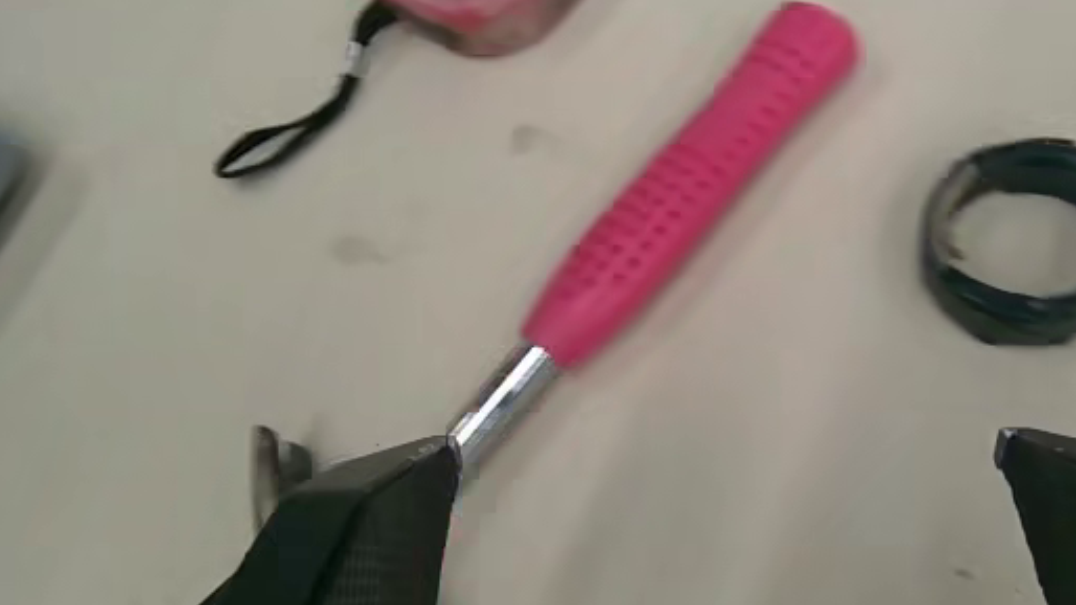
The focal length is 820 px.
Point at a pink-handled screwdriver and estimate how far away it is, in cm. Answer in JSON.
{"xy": [802, 53], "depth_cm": 18.6}
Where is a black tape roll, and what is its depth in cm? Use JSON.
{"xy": [1049, 168], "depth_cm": 16.6}
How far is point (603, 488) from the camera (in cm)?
17.3
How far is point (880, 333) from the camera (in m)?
0.17
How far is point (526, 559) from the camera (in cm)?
17.1
